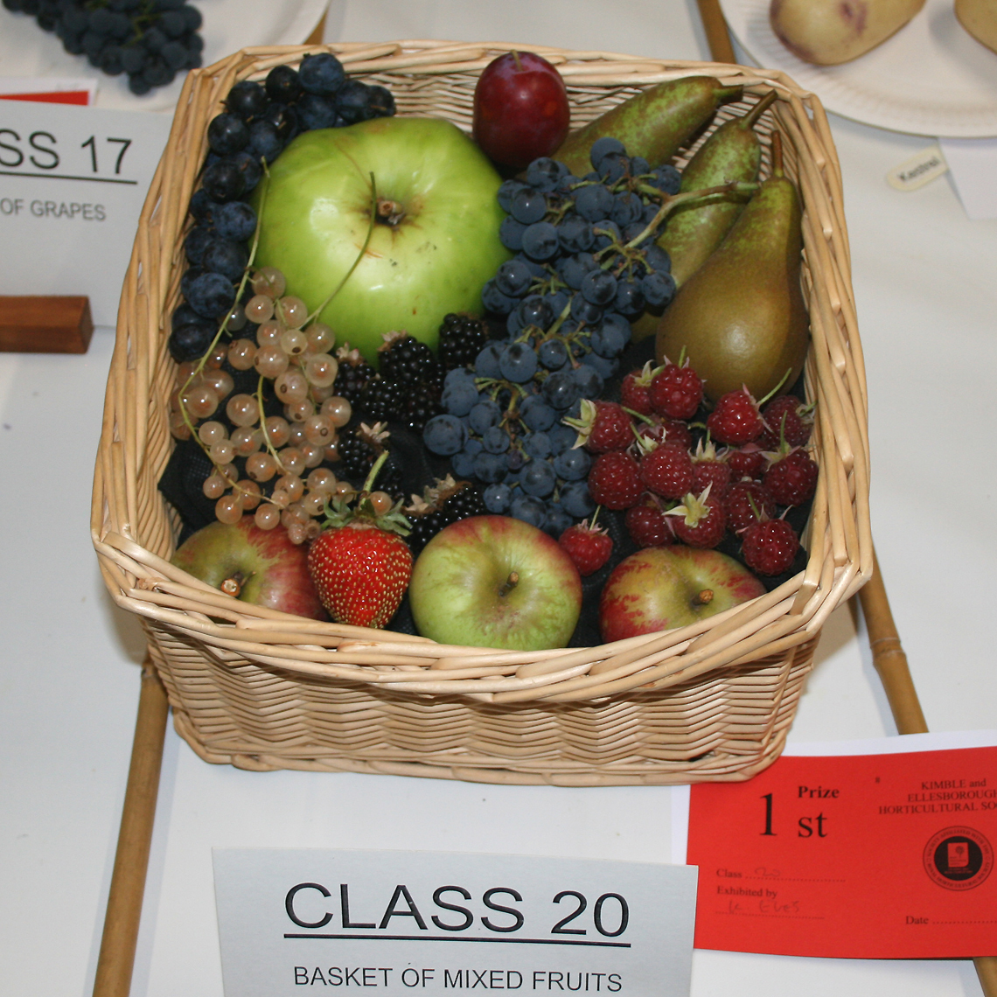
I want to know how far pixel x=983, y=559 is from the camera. 67.9cm.
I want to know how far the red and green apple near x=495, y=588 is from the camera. 57.9cm.
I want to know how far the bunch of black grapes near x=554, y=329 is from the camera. 61.9cm.
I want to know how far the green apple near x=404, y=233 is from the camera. 63.8cm.
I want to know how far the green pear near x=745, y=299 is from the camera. 61.5cm.
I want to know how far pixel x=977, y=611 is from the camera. 66.4cm.
